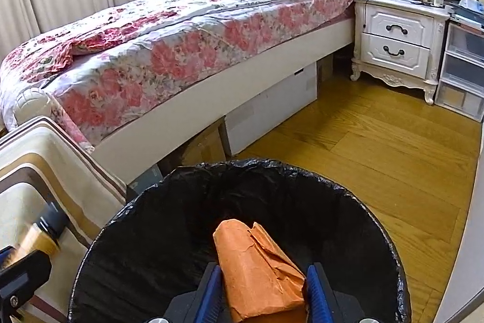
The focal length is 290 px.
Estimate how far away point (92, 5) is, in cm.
196.6
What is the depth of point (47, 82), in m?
0.498
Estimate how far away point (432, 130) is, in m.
1.219
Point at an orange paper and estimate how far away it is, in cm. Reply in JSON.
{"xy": [263, 281], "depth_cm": 10.5}
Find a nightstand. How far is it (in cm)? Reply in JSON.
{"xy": [398, 36], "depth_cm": 124.1}
